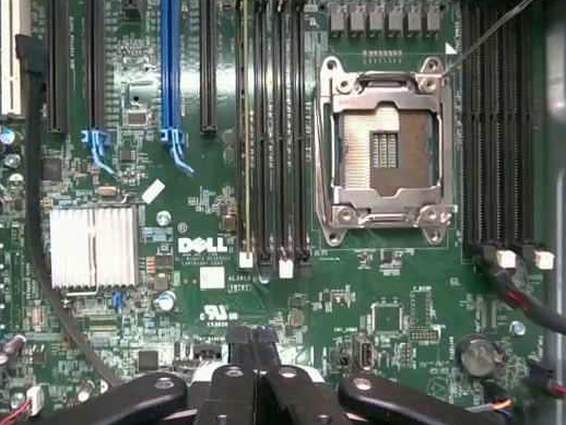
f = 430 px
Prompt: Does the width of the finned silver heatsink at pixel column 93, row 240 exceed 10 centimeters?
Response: No.

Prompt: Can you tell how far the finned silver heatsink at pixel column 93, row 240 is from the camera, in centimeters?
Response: 22.8 centimeters.

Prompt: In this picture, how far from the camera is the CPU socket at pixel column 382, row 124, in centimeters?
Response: 23.4 centimeters.

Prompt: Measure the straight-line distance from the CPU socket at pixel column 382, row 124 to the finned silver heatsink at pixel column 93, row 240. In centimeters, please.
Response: 16.8 centimeters.

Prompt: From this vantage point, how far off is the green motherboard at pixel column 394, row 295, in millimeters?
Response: 238 millimeters.

